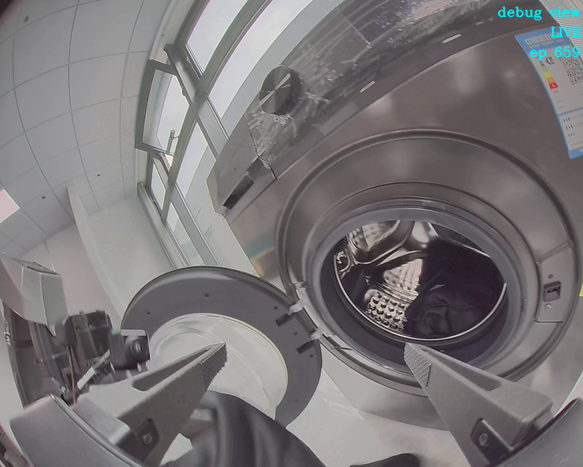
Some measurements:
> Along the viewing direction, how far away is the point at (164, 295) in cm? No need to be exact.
approximately 30cm
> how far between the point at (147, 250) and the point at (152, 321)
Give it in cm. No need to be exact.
approximately 379cm
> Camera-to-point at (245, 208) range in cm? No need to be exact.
approximately 35cm
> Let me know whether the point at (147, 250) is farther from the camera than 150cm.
yes
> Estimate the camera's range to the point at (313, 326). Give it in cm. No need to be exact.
approximately 35cm
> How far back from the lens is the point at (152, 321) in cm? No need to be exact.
approximately 30cm
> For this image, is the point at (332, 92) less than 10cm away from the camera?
no
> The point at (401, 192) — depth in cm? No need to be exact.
approximately 18cm
